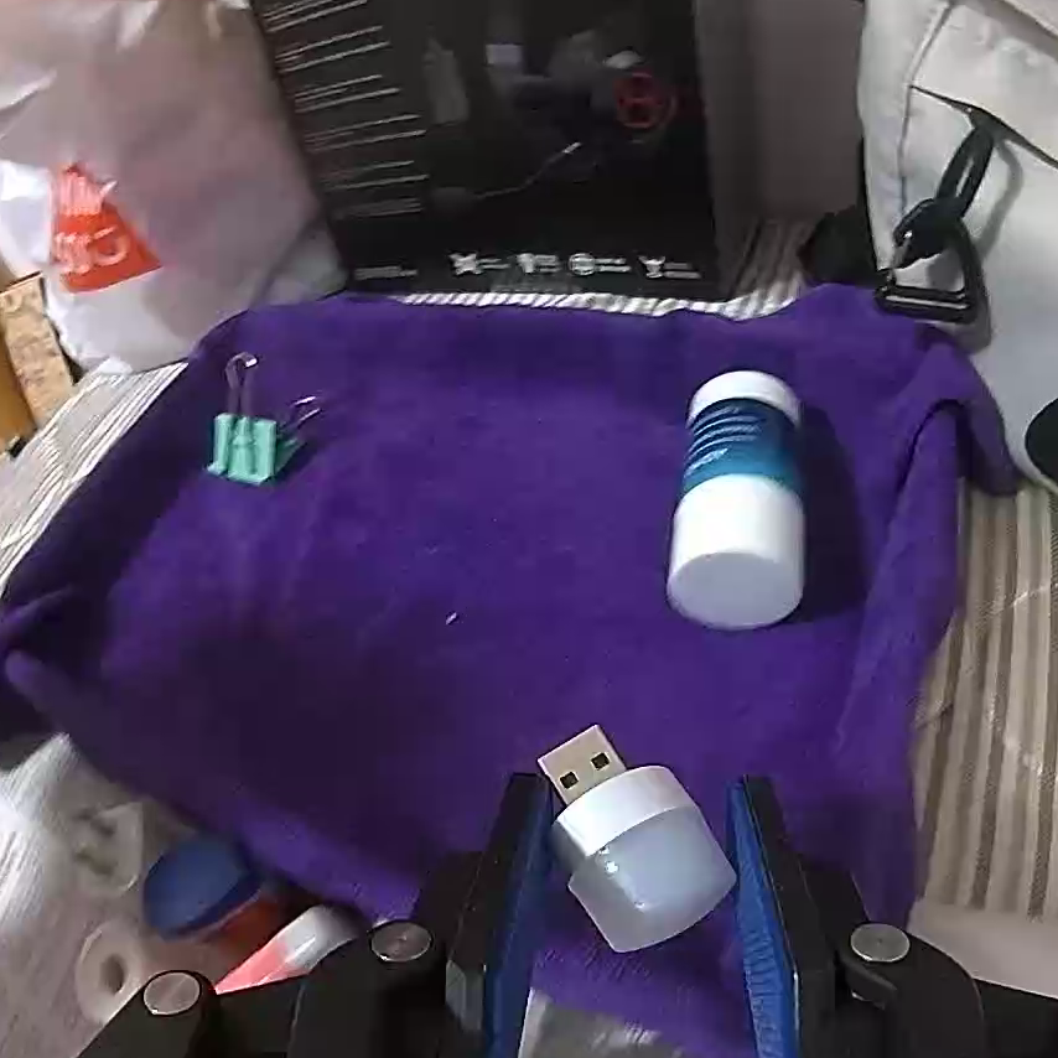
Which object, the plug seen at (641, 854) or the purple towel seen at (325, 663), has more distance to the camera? the purple towel
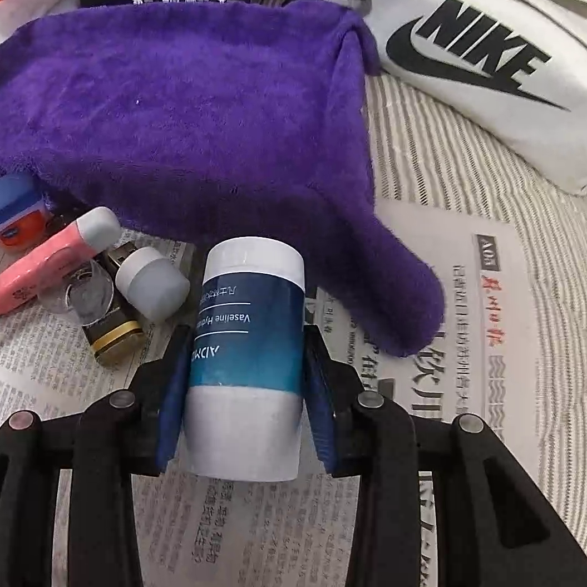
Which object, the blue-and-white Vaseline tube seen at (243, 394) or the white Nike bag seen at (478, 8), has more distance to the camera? the white Nike bag
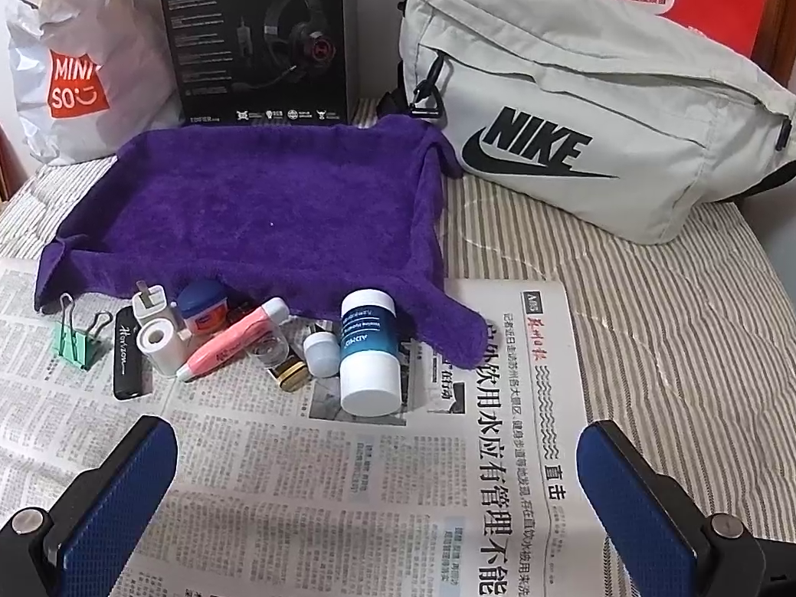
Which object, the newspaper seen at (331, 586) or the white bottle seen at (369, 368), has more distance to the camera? the white bottle
